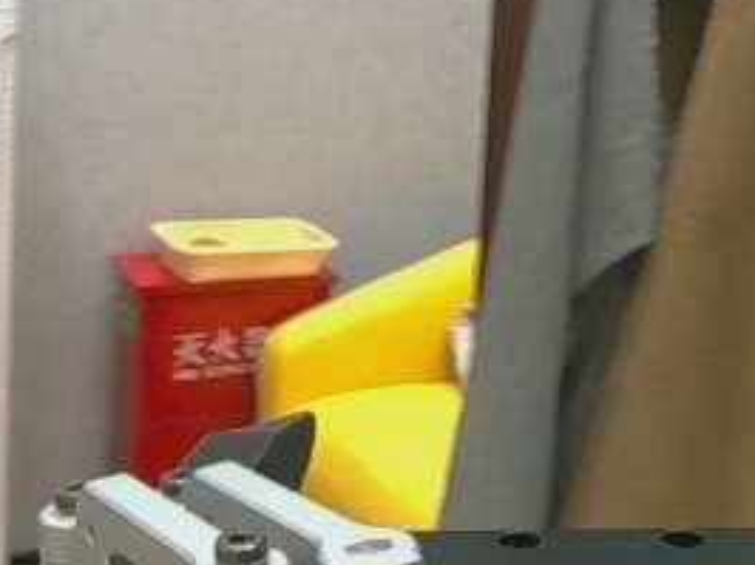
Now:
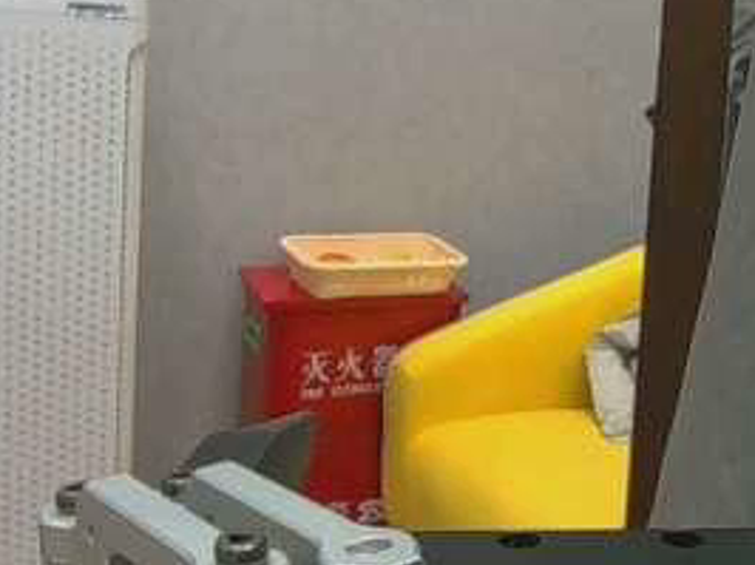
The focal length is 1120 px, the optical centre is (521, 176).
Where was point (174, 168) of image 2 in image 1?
[44, 157]
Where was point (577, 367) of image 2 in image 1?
[442, 343]
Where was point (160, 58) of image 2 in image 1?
[29, 48]
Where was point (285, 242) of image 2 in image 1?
[156, 229]
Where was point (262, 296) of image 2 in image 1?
[136, 282]
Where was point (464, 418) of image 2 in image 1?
[334, 394]
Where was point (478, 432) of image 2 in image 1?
[348, 407]
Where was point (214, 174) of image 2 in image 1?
[85, 162]
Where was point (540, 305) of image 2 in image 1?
[408, 285]
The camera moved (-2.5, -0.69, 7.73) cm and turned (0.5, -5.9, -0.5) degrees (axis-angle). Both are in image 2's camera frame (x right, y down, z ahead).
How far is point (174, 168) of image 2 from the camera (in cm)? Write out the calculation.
Same point in image 1: (44, 157)
Lens distortion: small
Corrected for the turn = (44, 157) rotated by (-0.5, 5.9, 0.5) degrees = (175, 164)
Parallax in y = 164 - 168 = -4 px, too small to triangulate
Estimated depth ≈ 145.9 cm
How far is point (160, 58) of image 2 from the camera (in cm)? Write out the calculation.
Same point in image 1: (29, 48)
Lens distortion: small
Corrected for the turn = (29, 48) rotated by (-0.5, 5.9, 0.5) degrees = (162, 59)
Parallax in x = 162 - 160 = 2 px, too small to triangulate
Estimated depth ≈ 141.7 cm
